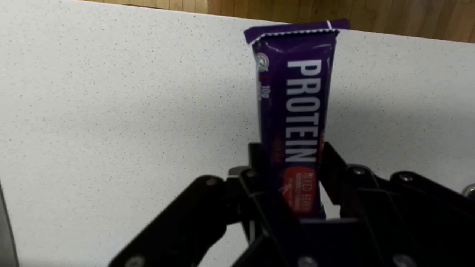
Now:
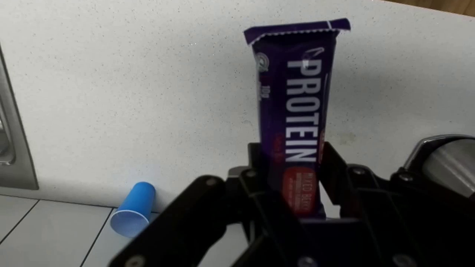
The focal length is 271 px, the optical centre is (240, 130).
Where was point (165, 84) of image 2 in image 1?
[167, 141]
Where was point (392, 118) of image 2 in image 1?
[430, 164]
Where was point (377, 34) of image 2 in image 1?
[403, 71]
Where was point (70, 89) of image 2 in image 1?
[59, 154]
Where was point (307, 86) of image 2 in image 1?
moved
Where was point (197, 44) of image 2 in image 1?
[203, 95]
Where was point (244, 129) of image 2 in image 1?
hidden
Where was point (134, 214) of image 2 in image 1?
out of view
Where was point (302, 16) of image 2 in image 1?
hidden
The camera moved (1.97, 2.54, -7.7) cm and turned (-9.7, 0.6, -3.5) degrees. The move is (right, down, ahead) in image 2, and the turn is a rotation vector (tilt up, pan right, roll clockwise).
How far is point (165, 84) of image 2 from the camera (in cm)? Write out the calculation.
In image 1: (167, 141)
Lens distortion: small
Corrected for the turn = (167, 141) rotated by (9.7, -0.6, 3.5) degrees = (164, 90)
Parallax in y = 90 - 84 = 6 px, too small to triangulate
Estimated depth ≈ 58.4 cm
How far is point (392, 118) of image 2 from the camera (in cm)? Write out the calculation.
In image 1: (430, 164)
Lens distortion: small
Corrected for the turn = (430, 164) rotated by (9.7, -0.6, 3.5) degrees = (423, 129)
Parallax in x = 423 - 392 = 31 px
Pixels from centre = 423 - 240 = 183 px
Depth = (focal length · move right - pixels from centre · move ahead) / parallax = (271 · 1.97 - 183 · (-7.7)) / 31 = (533.87 - (-1409.1)) / 31 = 1942.97 / 31 = 62.7 cm
